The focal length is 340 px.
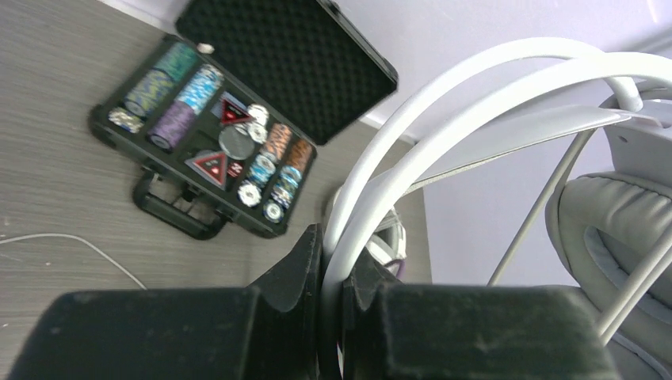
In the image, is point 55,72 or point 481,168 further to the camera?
point 481,168

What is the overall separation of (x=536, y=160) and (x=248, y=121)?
2.204 feet

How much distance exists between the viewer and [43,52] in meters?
0.475

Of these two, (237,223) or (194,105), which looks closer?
(194,105)

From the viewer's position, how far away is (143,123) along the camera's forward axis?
48.8cm

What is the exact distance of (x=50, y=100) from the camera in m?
0.465

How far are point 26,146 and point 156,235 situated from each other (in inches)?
7.64

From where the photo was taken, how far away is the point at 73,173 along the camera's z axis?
0.461 m

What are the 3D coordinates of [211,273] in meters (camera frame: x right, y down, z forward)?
(-0.198, 0.130, 0.546)

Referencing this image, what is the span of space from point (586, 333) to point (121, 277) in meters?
0.546

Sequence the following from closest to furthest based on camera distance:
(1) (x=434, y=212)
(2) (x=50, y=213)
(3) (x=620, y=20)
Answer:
(2) (x=50, y=213) < (3) (x=620, y=20) < (1) (x=434, y=212)

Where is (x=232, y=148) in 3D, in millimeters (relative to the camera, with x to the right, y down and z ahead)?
(-171, -73, 567)

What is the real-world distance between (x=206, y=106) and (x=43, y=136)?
0.715 ft

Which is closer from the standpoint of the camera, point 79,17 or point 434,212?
point 79,17

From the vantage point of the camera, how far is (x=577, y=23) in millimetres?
652

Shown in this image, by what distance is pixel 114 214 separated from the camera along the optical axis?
479 millimetres

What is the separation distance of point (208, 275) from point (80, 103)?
1.031 ft

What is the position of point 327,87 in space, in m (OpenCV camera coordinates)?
(-0.015, -0.188, 0.614)

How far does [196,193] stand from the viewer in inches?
20.48

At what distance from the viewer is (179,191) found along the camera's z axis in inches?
21.07

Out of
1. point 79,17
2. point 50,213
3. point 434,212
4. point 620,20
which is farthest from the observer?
point 434,212

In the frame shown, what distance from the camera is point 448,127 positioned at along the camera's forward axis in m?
0.084

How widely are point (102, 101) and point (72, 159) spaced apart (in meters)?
0.101
